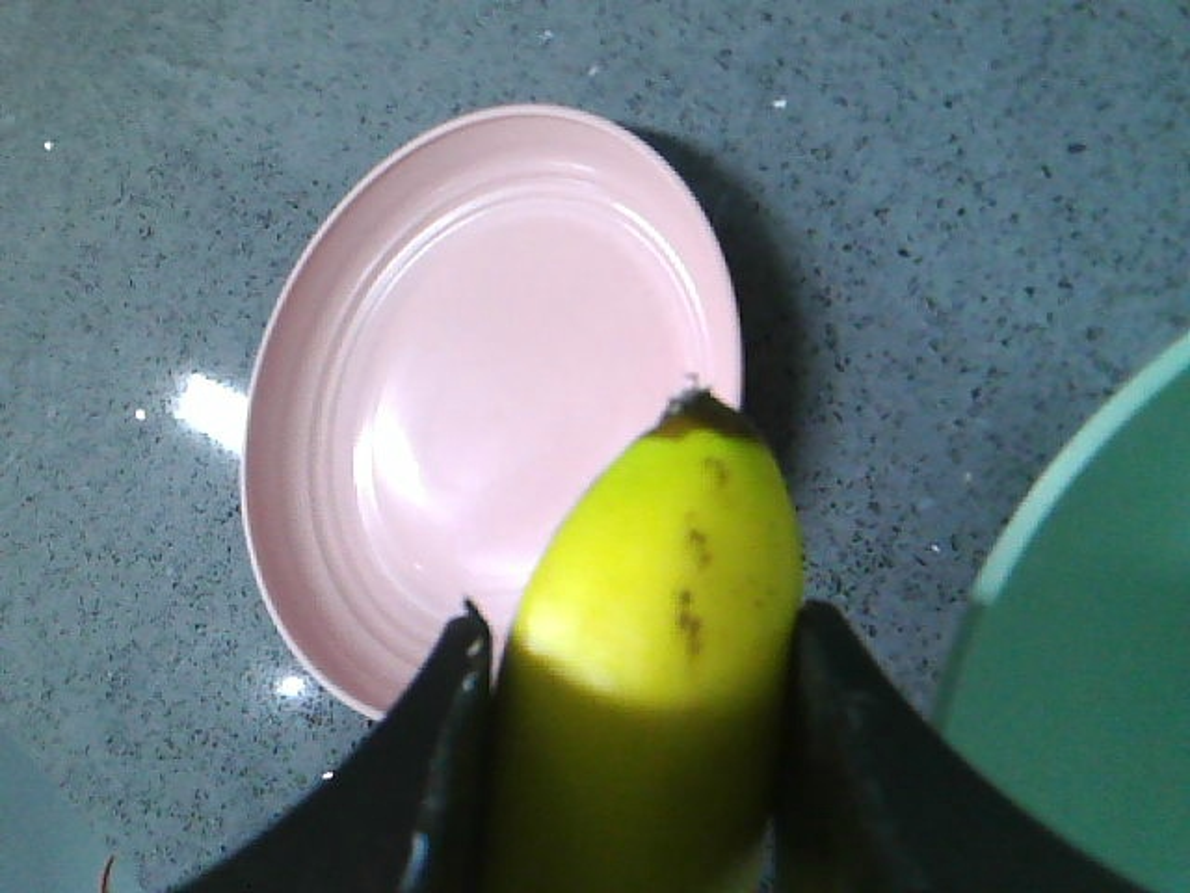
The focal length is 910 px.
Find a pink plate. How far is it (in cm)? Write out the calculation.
Pixel: (497, 311)
Edge pixels: (260, 585), (670, 169)
Size in pixels = √((670 − 260)² + (585 − 169)²) = 584 px
True size ≈ 19.3 cm
Depth = focal length × true size / size in pixels = 910 × 19.3 / 584 = 30.1 cm
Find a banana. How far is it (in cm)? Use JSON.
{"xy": [642, 668], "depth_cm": 9.0}
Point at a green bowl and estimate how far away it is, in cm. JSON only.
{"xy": [1064, 702], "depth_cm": 15.0}
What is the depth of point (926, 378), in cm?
24.0
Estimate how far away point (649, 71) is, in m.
0.307
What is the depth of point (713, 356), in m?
0.250
